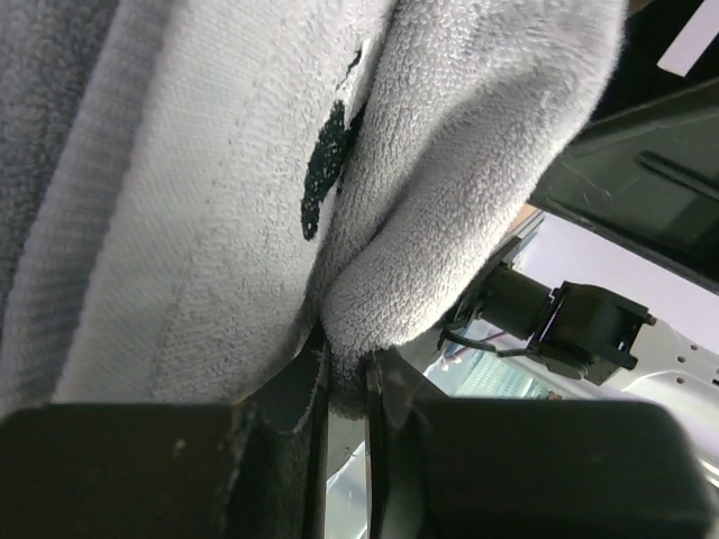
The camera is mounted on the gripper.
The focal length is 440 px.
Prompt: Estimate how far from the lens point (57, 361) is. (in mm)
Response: It's 76 mm away.

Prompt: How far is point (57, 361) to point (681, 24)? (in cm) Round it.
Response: I get 24 cm.

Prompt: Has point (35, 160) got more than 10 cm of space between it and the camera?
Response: Nope

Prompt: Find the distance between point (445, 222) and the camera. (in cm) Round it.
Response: Point (445, 222) sits about 12 cm away.

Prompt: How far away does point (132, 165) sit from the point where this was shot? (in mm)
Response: Roughly 65 mm from the viewpoint.

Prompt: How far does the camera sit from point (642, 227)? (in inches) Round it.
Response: Looks like 6 in.

